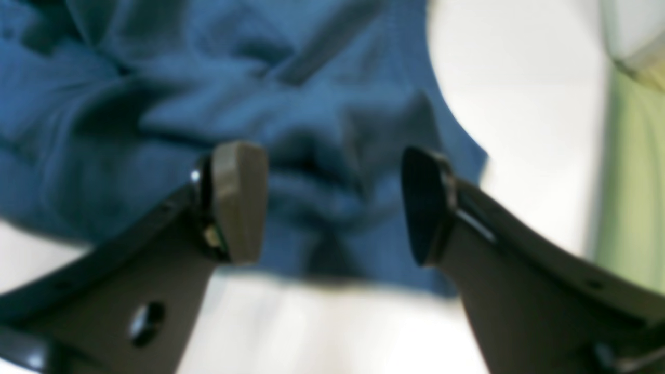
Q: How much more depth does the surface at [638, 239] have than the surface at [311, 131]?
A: 3.4 cm.
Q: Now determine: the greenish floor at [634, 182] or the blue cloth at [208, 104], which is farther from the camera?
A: The greenish floor.
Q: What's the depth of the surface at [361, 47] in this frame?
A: 18.0 cm.
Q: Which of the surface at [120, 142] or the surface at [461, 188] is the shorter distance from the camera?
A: The surface at [461, 188].
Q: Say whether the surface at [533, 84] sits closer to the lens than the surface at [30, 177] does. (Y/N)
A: N.
